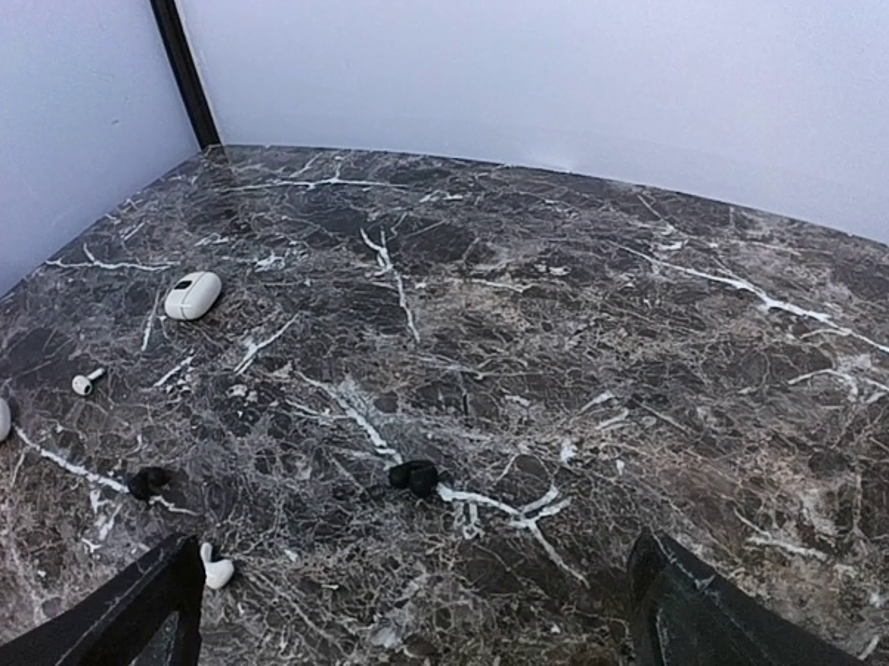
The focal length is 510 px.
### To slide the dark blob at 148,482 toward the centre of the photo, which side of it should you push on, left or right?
left

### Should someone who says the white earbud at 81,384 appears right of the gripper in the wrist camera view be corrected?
yes

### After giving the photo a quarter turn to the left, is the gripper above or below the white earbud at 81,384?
above

